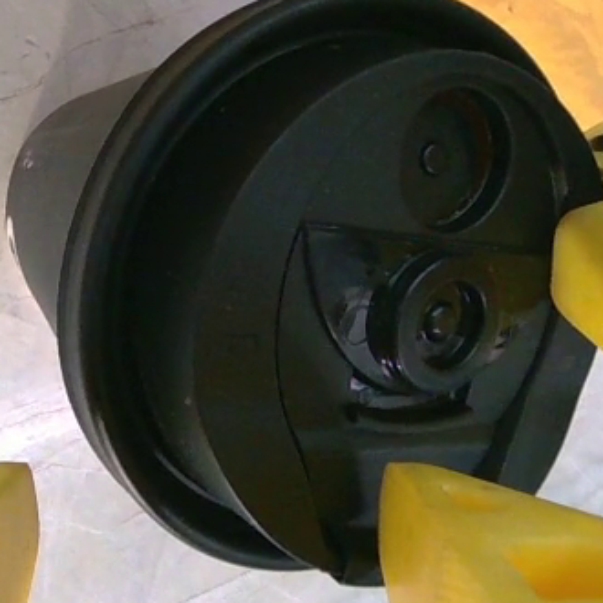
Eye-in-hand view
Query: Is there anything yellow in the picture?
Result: Yes, there is.
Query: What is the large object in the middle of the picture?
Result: A black takeout cup with a lid
Query: Required end-effector translation to the takeout coffee @ (324, 284)?
Result: Right 1.4 cm, then up 2.7 cm, then forward 0.9 cm
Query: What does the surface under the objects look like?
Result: Pale grey with thin, marble-like veins
